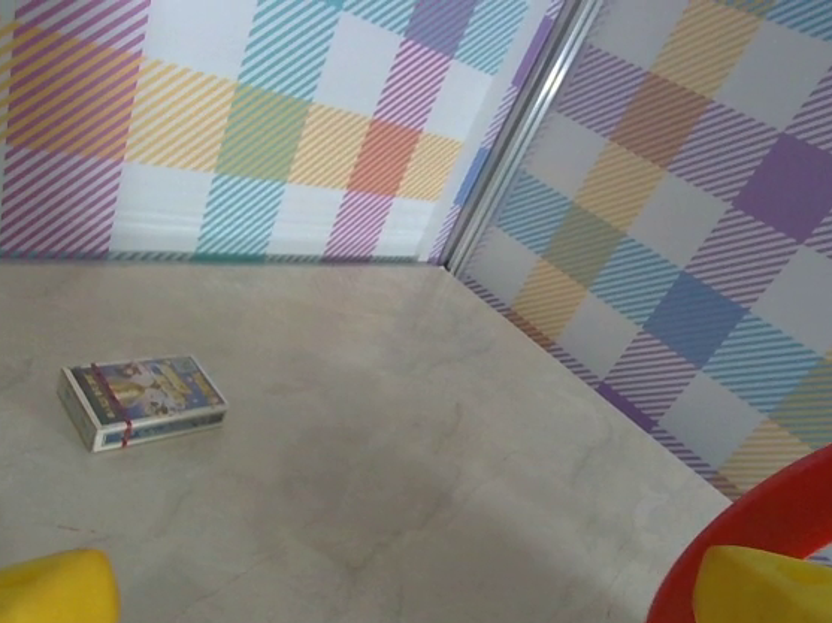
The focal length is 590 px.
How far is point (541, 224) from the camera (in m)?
0.834
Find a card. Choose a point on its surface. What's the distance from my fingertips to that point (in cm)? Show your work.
Where the fingertips would meet: at (404, 582), depth ≈ 9.3 cm
Card: at (141, 404), depth ≈ 36.4 cm
Forward = object depth - fingertip depth = 36.4 - 9.3 = 27.1 cm
Right of the fingertips ≈ -16.2 cm
Down from the fingertips ≈ -0.8 cm
Straight-line distance = √(forward² + right² + down²) = √(27.1² + (-16.2)² + (-0.8)²) = 31.6 cm
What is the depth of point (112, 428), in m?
0.339
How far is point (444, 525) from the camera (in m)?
0.416
